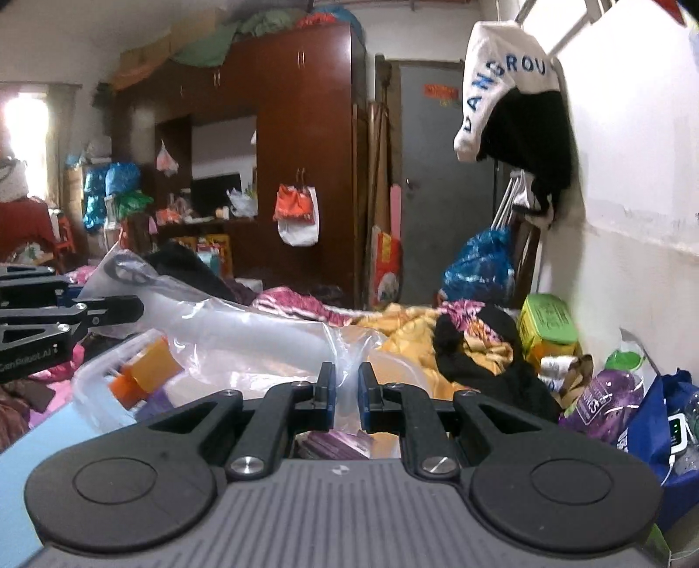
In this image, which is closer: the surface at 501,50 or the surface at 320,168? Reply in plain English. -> Comparing the surface at 501,50 with the surface at 320,168, the nearer to the camera is the surface at 501,50.
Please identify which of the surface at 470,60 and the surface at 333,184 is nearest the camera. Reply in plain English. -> Measured from the camera, the closer of the surface at 470,60 and the surface at 333,184 is the surface at 470,60.
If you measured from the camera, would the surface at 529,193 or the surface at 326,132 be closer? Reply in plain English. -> Between the surface at 529,193 and the surface at 326,132, the lens is nearest to the surface at 529,193.
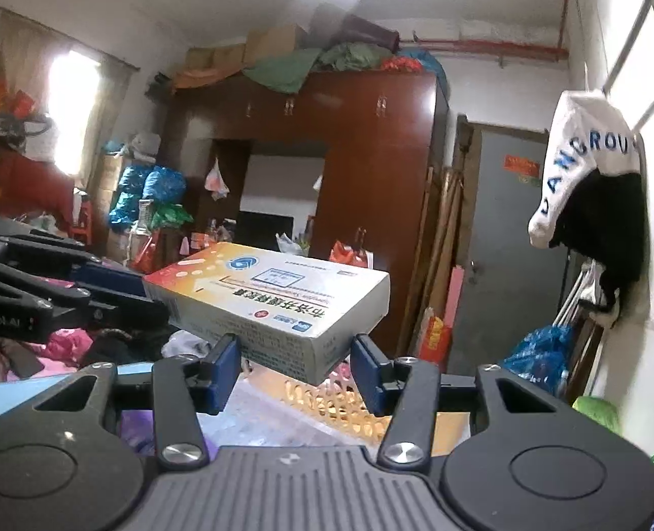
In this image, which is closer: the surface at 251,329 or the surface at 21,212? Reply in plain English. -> Comparing the surface at 251,329 with the surface at 21,212, the nearer to the camera is the surface at 251,329.
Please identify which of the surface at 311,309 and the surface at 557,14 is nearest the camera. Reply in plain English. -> Measured from the camera, the closer of the surface at 311,309 and the surface at 557,14 is the surface at 311,309.
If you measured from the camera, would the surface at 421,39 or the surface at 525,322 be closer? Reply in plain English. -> Between the surface at 421,39 and the surface at 525,322, the lens is nearest to the surface at 525,322.
